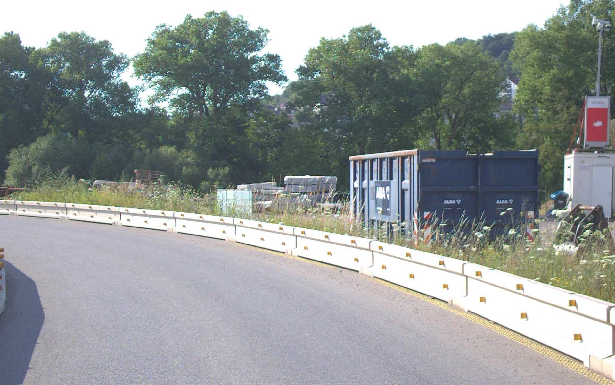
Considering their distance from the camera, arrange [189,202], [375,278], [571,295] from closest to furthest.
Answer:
1. [571,295]
2. [375,278]
3. [189,202]

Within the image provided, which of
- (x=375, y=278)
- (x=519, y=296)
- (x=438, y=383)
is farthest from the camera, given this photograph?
(x=375, y=278)

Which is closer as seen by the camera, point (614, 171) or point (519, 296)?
point (519, 296)

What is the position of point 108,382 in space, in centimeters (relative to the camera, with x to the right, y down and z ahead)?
(-146, 143, 817)

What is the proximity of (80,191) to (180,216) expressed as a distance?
9175 mm

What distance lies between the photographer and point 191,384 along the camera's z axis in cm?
805

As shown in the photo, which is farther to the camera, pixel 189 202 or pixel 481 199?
pixel 189 202

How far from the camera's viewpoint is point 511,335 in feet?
33.9

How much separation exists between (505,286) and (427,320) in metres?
0.91

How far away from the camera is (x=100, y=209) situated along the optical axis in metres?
32.8

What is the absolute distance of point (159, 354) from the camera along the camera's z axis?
372 inches

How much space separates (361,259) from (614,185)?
31297mm

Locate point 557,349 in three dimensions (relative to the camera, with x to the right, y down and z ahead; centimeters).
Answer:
(214, 135, 930)

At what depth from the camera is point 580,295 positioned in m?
10.3

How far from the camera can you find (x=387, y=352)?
30.8 feet

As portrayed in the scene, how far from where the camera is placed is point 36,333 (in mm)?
10618

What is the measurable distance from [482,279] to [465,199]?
10044 millimetres

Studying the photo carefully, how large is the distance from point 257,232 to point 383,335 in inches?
497

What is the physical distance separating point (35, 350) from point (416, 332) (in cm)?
355

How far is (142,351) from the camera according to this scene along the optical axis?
9580 millimetres

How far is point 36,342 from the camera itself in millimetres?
10061

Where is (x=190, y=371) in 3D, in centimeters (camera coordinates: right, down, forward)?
(-90, 142, 857)
